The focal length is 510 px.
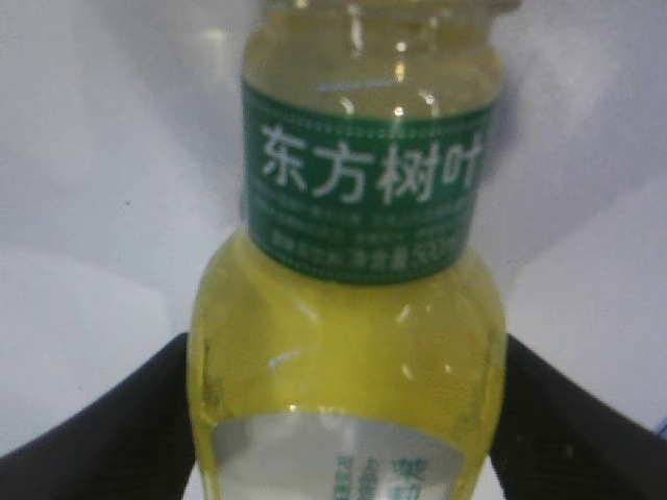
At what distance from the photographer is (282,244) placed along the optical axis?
3.15 inches

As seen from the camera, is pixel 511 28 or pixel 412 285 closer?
pixel 412 285

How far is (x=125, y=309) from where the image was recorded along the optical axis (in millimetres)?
149

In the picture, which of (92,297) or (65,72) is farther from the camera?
(92,297)

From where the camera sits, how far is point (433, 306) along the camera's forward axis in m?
0.083

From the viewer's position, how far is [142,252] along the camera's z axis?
13.7cm

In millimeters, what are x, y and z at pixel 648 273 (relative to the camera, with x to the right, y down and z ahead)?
(84, 11, 138)

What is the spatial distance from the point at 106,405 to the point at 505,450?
7.7 centimetres

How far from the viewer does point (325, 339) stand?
0.267ft

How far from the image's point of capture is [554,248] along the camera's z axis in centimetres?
13.4

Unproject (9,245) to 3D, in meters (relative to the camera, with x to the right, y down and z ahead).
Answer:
(-0.086, 0.003, 0.137)

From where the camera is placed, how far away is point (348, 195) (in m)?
0.071

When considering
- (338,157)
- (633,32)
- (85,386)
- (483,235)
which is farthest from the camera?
(85,386)

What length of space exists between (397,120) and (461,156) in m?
0.012

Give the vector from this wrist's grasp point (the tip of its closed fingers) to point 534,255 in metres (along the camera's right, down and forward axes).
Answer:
(0.050, -0.026, 0.015)

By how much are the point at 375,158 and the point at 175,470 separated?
75 millimetres

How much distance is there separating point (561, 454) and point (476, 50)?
7.7 centimetres

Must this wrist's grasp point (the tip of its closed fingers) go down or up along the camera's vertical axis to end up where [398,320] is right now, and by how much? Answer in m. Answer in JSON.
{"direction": "up", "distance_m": 0.018}

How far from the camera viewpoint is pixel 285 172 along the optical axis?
7.3 cm

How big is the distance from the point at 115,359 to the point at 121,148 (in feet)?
0.242

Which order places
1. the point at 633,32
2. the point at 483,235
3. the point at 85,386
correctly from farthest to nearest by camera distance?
the point at 85,386 > the point at 483,235 > the point at 633,32

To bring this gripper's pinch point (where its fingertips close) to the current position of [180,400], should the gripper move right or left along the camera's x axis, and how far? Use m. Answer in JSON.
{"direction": "left", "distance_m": 0.033}

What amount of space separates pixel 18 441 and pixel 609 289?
0.662 feet

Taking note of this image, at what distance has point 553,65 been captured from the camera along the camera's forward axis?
10.9 cm

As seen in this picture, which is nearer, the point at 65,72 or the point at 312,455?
the point at 312,455

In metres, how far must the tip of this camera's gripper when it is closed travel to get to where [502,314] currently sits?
0.053

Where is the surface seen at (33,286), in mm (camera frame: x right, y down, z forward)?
(-84, 15, 144)
